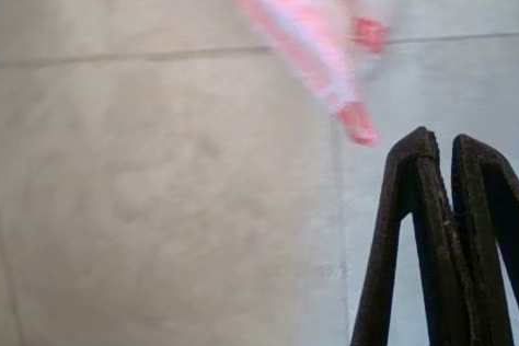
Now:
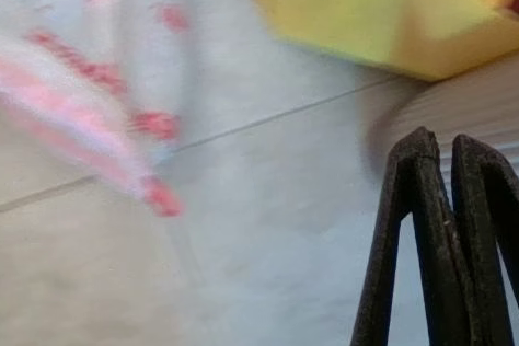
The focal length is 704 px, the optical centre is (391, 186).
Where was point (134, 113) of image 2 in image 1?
[355, 22]
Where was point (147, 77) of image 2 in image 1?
out of view
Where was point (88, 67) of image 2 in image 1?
out of view
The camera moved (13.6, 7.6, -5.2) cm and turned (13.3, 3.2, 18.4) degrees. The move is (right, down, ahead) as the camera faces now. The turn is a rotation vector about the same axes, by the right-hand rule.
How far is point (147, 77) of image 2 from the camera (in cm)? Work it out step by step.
In image 1: out of view, so can't triangulate
Estimated depth ≈ 58.9 cm
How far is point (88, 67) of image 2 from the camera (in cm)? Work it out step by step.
In image 1: out of view, so can't triangulate
Estimated depth ≈ 54.2 cm
